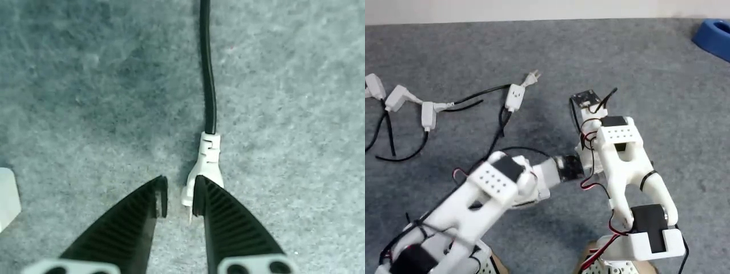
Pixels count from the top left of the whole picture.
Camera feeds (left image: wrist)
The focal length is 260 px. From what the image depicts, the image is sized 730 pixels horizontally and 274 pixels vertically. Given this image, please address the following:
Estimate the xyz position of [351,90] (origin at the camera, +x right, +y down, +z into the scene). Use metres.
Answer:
(0.078, -0.022, 0.123)

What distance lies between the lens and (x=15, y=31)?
112 millimetres

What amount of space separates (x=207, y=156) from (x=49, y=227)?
10.3 centimetres

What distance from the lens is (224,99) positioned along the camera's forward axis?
4.88 inches

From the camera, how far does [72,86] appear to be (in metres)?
0.121

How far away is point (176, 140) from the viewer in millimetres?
131

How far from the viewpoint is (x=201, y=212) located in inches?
4.30

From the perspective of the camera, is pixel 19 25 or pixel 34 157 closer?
pixel 19 25

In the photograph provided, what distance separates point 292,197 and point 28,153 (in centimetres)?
14.4

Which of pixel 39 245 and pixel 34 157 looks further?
pixel 39 245

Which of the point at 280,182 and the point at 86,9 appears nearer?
the point at 86,9

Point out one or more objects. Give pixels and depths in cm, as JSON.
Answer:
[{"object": "plug", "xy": [206, 163], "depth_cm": 12.8}, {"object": "grey carpet", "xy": [86, 86], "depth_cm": 12.1}]

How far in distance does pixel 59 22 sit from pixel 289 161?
12.8cm

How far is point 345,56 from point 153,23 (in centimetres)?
8.8

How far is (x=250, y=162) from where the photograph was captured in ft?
0.446

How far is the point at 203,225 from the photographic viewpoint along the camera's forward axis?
152 mm

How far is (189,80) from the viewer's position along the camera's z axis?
121 mm

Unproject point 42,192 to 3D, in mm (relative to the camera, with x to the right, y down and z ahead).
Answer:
(-80, 30, 142)
